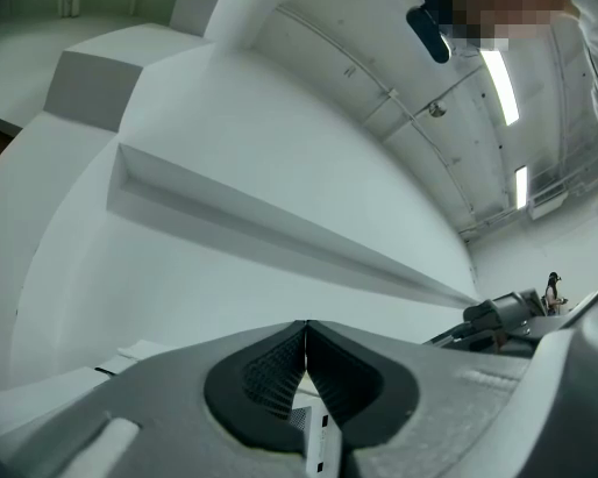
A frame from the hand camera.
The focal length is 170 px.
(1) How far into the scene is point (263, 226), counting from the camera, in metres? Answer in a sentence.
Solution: Point (263, 226) has a depth from the camera of 0.693 metres.
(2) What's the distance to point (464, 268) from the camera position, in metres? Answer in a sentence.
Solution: The range from the camera to point (464, 268) is 2.286 metres.
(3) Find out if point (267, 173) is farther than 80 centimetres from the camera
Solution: no
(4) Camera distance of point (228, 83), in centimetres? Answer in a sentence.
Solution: The distance from the camera to point (228, 83) is 69.7 centimetres.
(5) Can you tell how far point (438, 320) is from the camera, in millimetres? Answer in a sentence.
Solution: The camera sees point (438, 320) at a depth of 1317 millimetres.
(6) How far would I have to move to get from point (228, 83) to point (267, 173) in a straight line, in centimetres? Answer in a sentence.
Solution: The segment joining point (228, 83) and point (267, 173) has a length of 64.1 centimetres.
